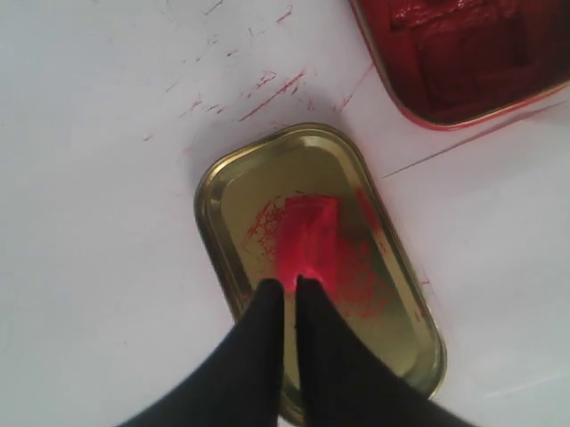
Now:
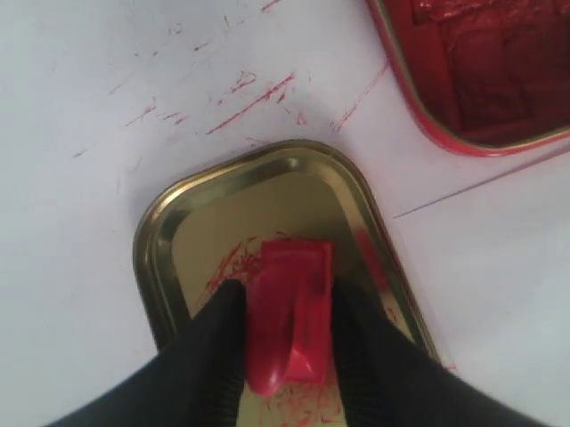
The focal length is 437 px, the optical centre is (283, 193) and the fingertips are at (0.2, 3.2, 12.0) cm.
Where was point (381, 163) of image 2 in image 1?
[372, 137]
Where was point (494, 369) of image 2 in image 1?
[457, 282]
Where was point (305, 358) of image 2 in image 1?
[317, 273]
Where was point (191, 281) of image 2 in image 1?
[236, 229]
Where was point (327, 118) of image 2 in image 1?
[330, 105]
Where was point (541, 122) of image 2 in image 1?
[487, 102]
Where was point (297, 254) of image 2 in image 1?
[310, 206]
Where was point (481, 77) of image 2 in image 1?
[443, 70]
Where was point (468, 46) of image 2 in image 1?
[434, 46]
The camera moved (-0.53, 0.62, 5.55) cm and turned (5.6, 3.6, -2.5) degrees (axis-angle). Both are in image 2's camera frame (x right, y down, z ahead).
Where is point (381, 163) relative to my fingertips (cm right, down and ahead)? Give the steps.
In image 1: (372, 137)
Lens distortion: small
Corrected for the turn = (372, 137) rotated by (-5.6, -3.6, 2.5) degrees = (345, 184)
Disparity in x = 345 - 381 = -36 px
Pixels from centre = 345 - 283 = 62 px
Depth = (focal length * move right - pixels from centre * move ahead) / disparity = (437 * (-0.53) - 62 * 5.55) / (-36) = (-231.61 - 344.1) / (-36) = -575.71 / (-36) = 16.0 cm
Right of the camera = (x - centre x) * depth / focal length = (381 - 283) * 16.0 / 437 = 3.6 cm
Down from the camera = (y - centre y) * depth / focal length = (163 - 193) * 16.0 / 437 = -1.1 cm
Offset = (right, down, depth) - fingertips = (3.6, -1.1, 16.0) - (0.2, 3.2, 12.0) = (3.4, -4.3, 4.0) cm
Between the fingers? no
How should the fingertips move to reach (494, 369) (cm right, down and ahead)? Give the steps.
In image 1: (457, 282)
Lens distortion: small
Corrected for the turn = (457, 282) rotated by (-5.6, -3.6, 2.5) degrees = (425, 332)
Disparity in x = 425 - 494 = -69 px
Pixels from centre = 425 - 283 = 142 px
Depth = (focal length * move right - pixels from centre * move ahead) / disparity = (437 * (-0.53) - 142 * 5.55) / (-69) = (-231.61 - 788.1) / (-69) = -1019.71 / (-69) = 14.8 cm
Right of the camera ~ 7.0 cm
Down from the camera ~ 5.9 cm
Offset = (right, down, depth) - fingertips = (7.0, 5.9, 14.8) - (0.2, 3.2, 12.0) = (6.8, 2.7, 2.8) cm
Between the fingers? no
